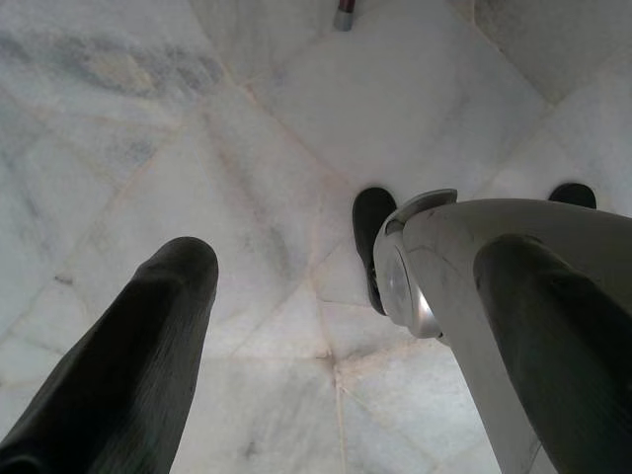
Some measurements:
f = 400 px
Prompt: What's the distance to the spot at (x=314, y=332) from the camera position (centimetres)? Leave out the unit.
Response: 61.4

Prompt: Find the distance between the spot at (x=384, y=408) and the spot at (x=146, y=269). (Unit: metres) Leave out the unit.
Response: 0.617

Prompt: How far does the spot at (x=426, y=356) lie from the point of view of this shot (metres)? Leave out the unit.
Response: 0.608

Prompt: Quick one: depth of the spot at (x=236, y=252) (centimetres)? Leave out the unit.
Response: 60.5

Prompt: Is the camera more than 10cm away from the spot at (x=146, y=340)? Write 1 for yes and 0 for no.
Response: 0

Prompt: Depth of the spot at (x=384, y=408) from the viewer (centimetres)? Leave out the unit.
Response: 62.4

